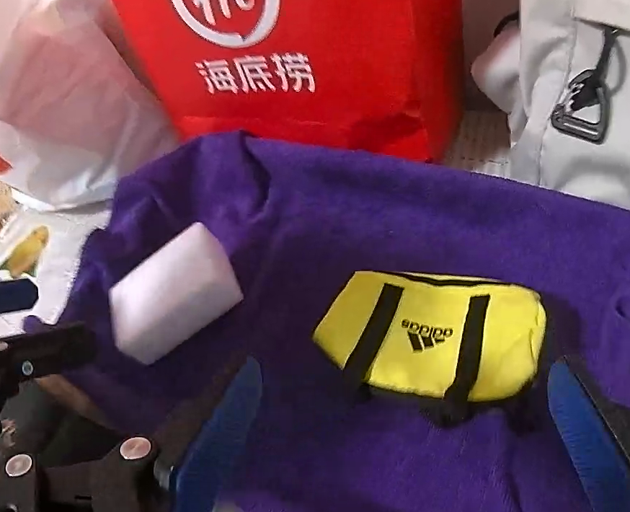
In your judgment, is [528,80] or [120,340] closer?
[528,80]

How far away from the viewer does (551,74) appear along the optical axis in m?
0.21

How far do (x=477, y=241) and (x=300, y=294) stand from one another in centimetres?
11.0

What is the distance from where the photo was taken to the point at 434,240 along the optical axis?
0.26 m

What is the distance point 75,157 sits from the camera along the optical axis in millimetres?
340

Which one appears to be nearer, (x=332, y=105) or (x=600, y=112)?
(x=600, y=112)

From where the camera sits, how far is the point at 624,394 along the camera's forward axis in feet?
0.50

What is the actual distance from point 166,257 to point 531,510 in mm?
240

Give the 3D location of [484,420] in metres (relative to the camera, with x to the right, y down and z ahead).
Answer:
(0.077, 0.079, 0.189)

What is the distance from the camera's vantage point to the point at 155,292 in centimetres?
25.2

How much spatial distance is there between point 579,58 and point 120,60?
0.36 meters

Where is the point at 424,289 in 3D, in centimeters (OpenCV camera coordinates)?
(5.7, 1.8, 22.8)

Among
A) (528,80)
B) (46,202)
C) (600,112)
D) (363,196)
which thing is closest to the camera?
(600,112)

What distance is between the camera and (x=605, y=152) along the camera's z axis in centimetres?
19.1

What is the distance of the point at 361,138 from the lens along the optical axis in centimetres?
28.0

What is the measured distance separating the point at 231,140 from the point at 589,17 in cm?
25.5

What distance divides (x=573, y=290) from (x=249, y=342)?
184 mm

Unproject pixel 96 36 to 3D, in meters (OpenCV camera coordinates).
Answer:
(-0.206, -0.189, 0.329)

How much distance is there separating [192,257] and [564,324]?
210 millimetres

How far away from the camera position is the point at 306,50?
24.1 cm

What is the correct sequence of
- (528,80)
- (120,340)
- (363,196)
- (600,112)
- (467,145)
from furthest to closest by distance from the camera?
(467,145) > (363,196) > (120,340) > (528,80) > (600,112)

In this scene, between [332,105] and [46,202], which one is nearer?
[332,105]

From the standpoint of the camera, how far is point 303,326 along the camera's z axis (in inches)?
9.93
